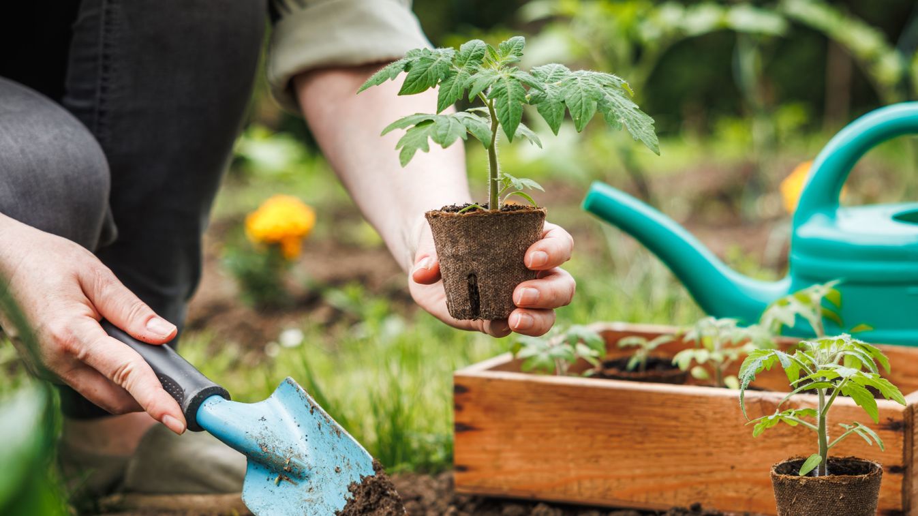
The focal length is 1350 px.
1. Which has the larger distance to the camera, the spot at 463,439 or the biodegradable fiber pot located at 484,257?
spot at 463,439
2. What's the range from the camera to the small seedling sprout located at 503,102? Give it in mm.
679
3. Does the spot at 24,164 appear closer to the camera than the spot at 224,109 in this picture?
yep
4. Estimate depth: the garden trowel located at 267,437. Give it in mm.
768
